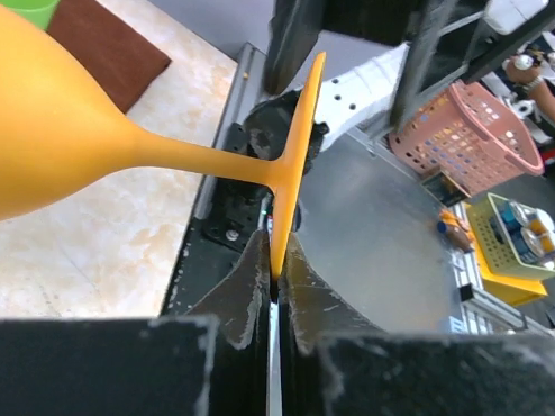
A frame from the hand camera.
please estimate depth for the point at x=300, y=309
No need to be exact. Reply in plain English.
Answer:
3 in or so.
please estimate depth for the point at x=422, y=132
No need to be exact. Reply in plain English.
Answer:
33 in or so.
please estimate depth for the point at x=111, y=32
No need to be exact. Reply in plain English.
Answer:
22 in or so.
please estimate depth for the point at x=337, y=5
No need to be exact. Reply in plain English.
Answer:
7 in or so.
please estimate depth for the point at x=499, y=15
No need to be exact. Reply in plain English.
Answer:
17 in or so.
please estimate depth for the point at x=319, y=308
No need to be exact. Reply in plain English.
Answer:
3 in or so.
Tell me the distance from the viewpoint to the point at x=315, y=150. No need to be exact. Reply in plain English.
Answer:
19 in from the camera.
